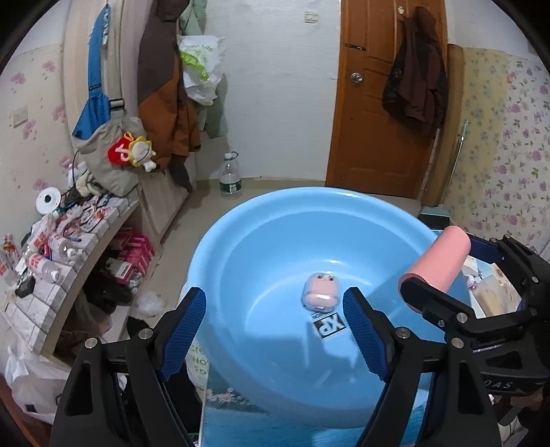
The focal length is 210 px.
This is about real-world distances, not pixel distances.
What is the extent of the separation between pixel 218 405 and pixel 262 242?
0.599 feet

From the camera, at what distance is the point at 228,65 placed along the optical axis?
1.01m

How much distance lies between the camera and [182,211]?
4.378ft

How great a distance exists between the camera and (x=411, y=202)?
155.9cm

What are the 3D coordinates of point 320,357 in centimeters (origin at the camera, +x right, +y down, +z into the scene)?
(4.6, 12.4, 18.2)

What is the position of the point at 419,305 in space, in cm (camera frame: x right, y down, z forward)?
(9.0, 4.5, 10.4)

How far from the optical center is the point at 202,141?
1.35m

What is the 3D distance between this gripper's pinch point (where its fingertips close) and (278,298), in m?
0.12

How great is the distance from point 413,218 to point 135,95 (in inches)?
36.83

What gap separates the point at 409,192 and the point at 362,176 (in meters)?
0.52

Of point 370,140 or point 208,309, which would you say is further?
point 370,140

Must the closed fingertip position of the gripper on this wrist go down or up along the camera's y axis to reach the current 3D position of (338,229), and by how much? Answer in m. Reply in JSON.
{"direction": "up", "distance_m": 0.040}

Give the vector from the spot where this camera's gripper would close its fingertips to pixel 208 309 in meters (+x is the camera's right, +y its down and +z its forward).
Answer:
(-0.045, 0.018, 0.004)

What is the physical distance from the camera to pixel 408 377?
0.153ft

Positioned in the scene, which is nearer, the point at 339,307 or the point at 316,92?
the point at 339,307

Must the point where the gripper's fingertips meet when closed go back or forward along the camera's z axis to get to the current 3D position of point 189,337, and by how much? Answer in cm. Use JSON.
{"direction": "back", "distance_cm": 4.6}

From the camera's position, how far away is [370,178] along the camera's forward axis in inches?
59.59

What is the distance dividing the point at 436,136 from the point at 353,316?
1864 mm

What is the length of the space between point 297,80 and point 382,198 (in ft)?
3.65

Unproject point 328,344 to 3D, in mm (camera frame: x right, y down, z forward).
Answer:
(56, 116, 193)

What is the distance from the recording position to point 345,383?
0.15m

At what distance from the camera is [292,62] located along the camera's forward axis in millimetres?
1005

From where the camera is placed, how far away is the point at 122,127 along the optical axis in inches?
21.80

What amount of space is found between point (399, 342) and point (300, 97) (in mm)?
1439

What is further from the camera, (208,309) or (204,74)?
(204,74)

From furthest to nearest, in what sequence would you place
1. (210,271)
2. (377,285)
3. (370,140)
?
1. (370,140)
2. (377,285)
3. (210,271)

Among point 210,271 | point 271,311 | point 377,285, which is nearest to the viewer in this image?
point 210,271
